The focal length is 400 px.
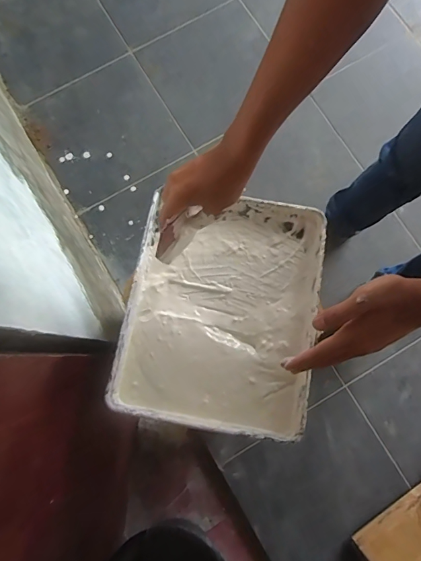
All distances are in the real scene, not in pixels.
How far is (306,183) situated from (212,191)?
30.88 inches

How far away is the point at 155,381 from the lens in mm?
587

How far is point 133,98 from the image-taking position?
121.1 centimetres

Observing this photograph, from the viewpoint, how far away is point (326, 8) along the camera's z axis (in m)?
0.340

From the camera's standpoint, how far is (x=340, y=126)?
115.9cm

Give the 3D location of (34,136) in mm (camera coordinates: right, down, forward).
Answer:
(-521, -427, 1173)

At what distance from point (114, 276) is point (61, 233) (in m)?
0.292

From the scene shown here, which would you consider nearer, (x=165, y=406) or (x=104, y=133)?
(x=165, y=406)

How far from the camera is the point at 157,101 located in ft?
3.948

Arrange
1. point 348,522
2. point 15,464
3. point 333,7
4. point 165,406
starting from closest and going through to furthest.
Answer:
1. point 333,7
2. point 15,464
3. point 165,406
4. point 348,522

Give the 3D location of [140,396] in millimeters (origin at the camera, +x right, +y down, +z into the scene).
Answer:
(-103, 170, 581)

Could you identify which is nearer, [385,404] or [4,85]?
[385,404]

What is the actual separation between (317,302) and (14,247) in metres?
0.423

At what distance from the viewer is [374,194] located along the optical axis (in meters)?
0.907

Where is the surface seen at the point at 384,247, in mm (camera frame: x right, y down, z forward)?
(500, -96, 1139)

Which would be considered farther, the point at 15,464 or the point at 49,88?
the point at 49,88

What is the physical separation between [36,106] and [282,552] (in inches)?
54.91

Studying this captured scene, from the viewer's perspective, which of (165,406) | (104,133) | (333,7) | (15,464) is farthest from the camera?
(104,133)

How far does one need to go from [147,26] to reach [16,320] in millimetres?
1176

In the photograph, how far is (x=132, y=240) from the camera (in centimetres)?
112.7

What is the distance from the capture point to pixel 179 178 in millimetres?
452

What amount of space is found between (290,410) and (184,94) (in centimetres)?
99.9

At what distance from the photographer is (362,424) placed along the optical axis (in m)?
1.027
